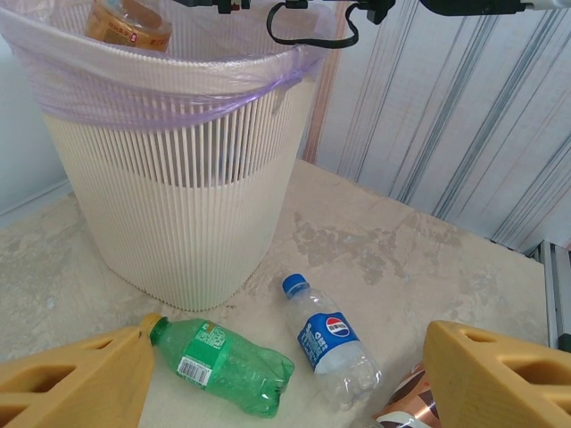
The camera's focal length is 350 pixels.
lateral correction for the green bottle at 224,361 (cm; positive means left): 5.5
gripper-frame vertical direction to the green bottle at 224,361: down
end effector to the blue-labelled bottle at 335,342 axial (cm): 19.0
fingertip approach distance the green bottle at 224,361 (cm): 15.8
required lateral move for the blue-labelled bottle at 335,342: right
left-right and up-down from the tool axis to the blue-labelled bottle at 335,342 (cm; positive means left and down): [-5.2, 20.3]
